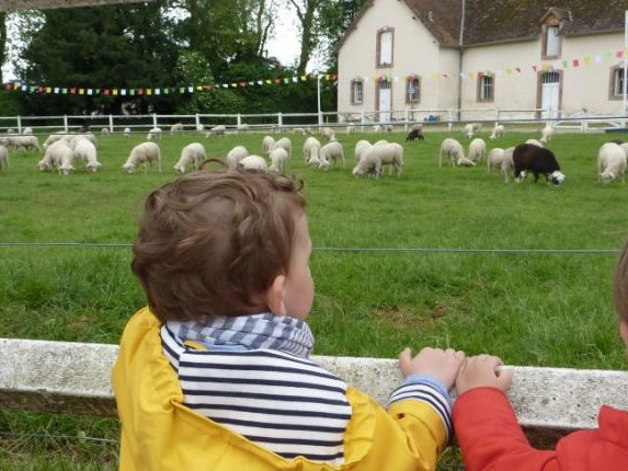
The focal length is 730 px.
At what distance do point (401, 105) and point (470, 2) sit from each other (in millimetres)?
7264

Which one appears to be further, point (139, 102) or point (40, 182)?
point (139, 102)

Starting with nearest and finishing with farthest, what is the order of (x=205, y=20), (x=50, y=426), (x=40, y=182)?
(x=50, y=426) → (x=40, y=182) → (x=205, y=20)

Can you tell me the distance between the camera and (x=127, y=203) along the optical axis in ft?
40.9

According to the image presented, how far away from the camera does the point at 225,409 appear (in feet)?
4.87

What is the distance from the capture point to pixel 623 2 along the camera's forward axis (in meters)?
33.0

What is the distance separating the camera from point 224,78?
47.2 m

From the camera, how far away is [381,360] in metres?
2.13

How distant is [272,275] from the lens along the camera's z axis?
5.24ft

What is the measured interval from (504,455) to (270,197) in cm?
74

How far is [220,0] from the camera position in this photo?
5193cm

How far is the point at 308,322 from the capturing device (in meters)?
4.32

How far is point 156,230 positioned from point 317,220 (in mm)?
7923

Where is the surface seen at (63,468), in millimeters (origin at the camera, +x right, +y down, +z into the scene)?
(-938, 874, 2807)

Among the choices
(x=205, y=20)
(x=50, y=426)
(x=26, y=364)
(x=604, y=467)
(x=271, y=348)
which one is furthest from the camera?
(x=205, y=20)

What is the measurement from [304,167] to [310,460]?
697 inches

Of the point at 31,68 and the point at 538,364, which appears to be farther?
the point at 31,68

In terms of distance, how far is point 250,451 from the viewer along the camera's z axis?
147 centimetres

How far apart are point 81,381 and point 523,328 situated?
8.35 ft

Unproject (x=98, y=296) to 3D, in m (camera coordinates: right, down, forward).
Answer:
(-1.38, 0.39, 4.78)

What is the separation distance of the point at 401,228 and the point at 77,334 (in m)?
4.98

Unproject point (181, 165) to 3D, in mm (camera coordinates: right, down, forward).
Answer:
(-3373, -1778, 18908)

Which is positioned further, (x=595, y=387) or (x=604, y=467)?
(x=595, y=387)
